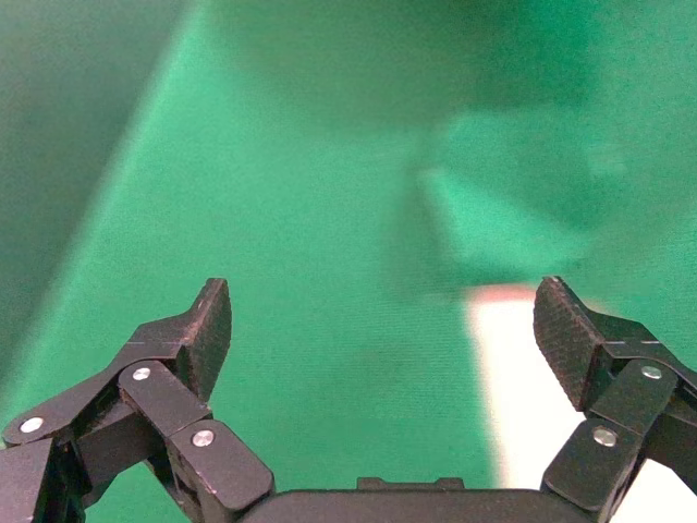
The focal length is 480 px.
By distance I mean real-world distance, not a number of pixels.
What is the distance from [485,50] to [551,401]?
148 millimetres

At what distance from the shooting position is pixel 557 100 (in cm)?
18.6

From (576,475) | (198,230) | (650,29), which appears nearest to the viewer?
(576,475)

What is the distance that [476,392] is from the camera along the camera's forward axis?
20.3cm

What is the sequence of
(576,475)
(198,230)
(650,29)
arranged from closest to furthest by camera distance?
(576,475) < (650,29) < (198,230)

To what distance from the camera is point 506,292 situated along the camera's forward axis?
197 millimetres

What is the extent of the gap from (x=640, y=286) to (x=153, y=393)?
169mm

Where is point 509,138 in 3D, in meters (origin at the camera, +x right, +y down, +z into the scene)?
(0.066, -0.051, 0.195)

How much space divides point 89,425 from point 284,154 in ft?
0.582

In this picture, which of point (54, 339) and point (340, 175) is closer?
point (340, 175)

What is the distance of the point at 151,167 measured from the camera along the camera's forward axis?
293 millimetres

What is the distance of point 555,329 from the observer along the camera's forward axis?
0.456ft

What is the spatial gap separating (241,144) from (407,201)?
0.338 feet

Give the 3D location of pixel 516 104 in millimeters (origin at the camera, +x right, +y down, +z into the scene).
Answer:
(69, -65, 193)

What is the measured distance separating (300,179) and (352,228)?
40 millimetres

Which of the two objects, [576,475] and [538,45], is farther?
[538,45]

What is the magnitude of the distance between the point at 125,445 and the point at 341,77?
0.189 m

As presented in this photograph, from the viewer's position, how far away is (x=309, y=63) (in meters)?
0.239

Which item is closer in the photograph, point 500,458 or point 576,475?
point 576,475

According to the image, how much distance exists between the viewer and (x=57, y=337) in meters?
0.346

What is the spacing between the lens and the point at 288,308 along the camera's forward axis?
0.815ft

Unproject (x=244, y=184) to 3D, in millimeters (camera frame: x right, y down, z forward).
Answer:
(-57, -42, 260)

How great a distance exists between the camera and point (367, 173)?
226mm
